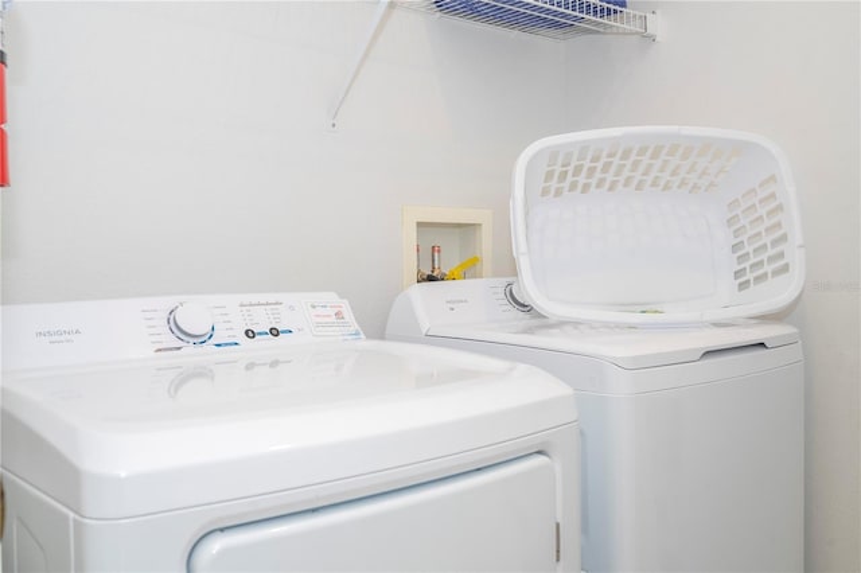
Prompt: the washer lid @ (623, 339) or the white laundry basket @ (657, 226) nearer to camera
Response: The washer lid

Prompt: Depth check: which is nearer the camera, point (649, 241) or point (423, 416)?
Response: Point (423, 416)

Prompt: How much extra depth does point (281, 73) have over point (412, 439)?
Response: Approximately 0.80 m

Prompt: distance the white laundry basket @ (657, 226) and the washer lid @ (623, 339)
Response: Approximately 0.44 m

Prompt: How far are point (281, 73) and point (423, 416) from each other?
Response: Approximately 1.05 m

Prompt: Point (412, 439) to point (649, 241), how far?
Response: Approximately 0.99 m

